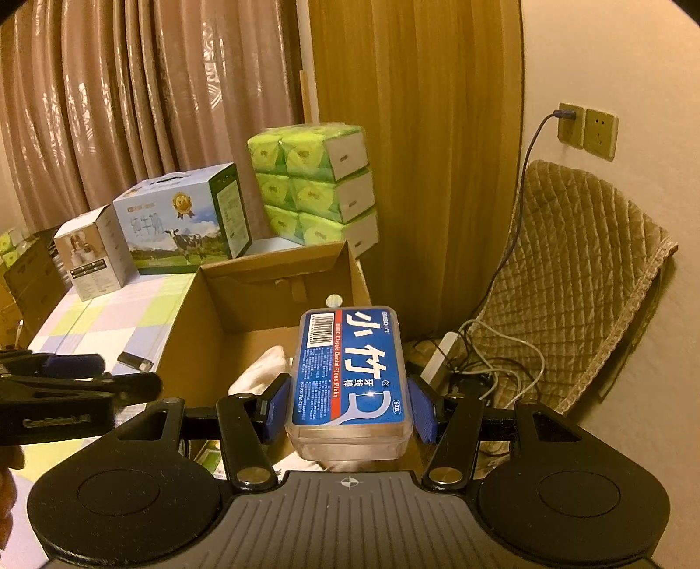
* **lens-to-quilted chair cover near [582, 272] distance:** 0.50 metres
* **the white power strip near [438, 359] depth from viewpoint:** 0.73 metres
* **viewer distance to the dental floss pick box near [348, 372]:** 0.13 metres
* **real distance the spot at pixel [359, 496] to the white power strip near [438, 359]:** 0.71 metres
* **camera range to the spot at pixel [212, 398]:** 0.37 metres
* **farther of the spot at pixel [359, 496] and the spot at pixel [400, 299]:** the spot at pixel [400, 299]
